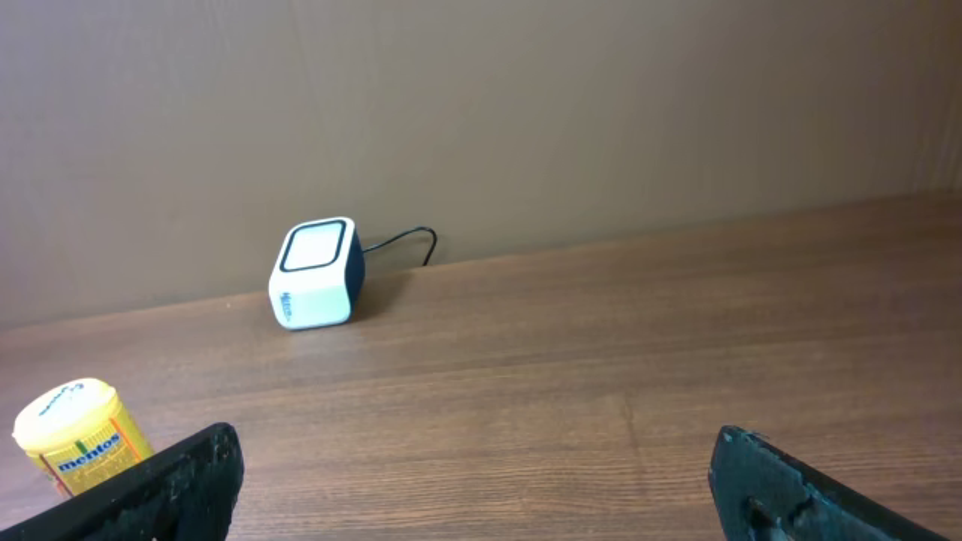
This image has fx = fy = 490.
- Sideways, where's the yellow bottle at (81, 441) compared to the fingertips?
- 10.2 in to the left
- Estimate the distance between the camera and the yellow bottle at (81, 441).
- approximately 12.4 in
